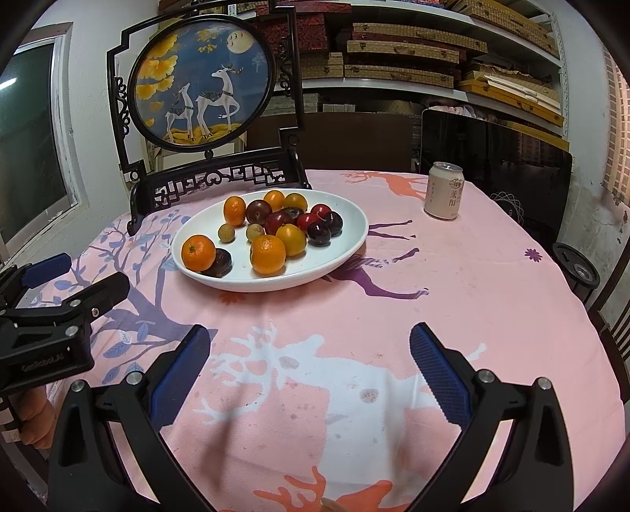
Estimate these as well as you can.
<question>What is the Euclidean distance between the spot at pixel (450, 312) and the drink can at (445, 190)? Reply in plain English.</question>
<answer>The segment joining the spot at pixel (450, 312) and the drink can at (445, 190) has a length of 22.6 centimetres.</answer>
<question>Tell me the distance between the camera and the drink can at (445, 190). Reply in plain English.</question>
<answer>The distance from the camera to the drink can at (445, 190) is 34.0 centimetres.</answer>
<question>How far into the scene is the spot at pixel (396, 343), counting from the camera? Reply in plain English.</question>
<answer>The camera depth at the spot at pixel (396, 343) is 18.8 centimetres.</answer>
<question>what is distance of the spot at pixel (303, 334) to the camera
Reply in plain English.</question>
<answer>From the viewpoint of this photo, the spot at pixel (303, 334) is 20.3 centimetres away.</answer>
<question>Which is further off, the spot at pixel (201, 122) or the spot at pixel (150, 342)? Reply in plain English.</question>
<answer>From the camera's viewpoint, the farther of the spot at pixel (201, 122) and the spot at pixel (150, 342) is the spot at pixel (201, 122).</answer>
